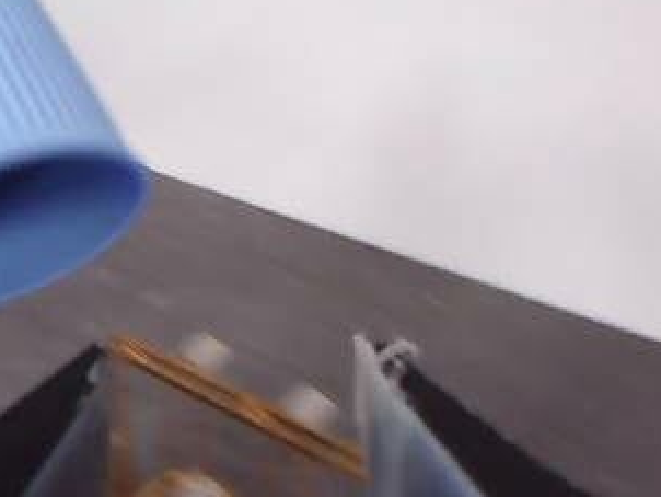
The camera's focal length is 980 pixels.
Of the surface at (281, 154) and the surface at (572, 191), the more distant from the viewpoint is the surface at (281, 154).
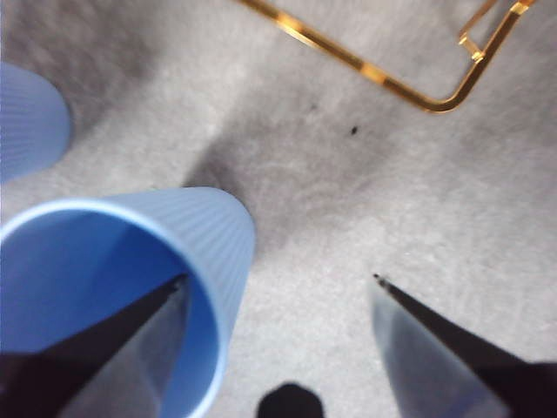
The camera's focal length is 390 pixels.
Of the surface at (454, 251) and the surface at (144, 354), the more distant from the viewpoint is the surface at (454, 251).
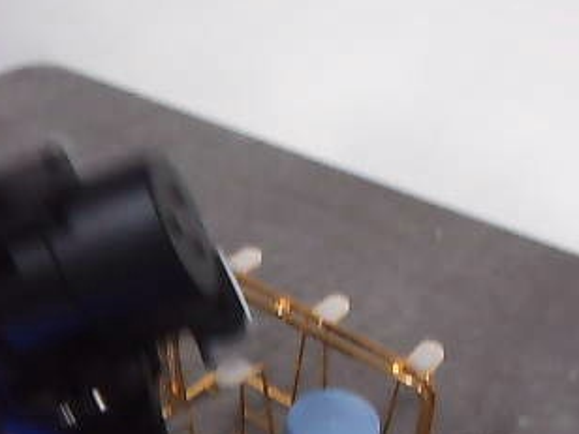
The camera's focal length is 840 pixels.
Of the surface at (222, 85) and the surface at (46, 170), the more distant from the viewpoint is the surface at (222, 85).
